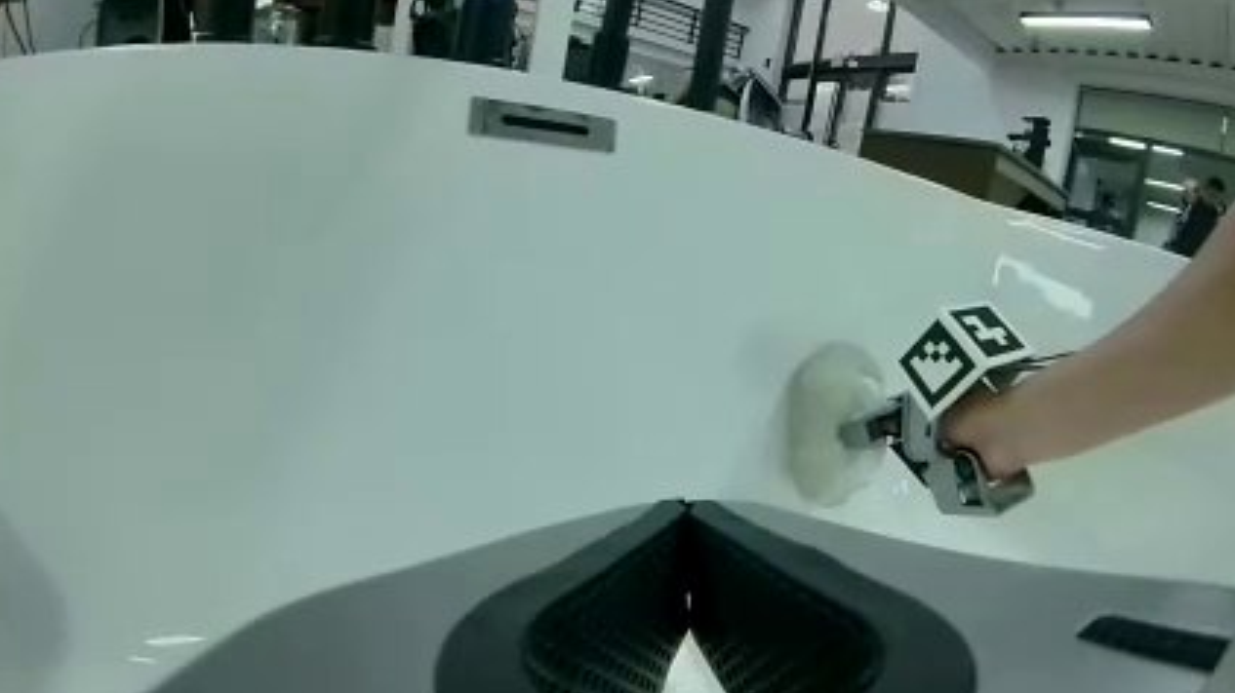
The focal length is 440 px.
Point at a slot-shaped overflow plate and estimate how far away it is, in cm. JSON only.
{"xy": [545, 127], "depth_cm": 31.0}
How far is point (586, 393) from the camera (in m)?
0.37
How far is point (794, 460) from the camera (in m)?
0.49
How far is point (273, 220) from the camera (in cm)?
23.9
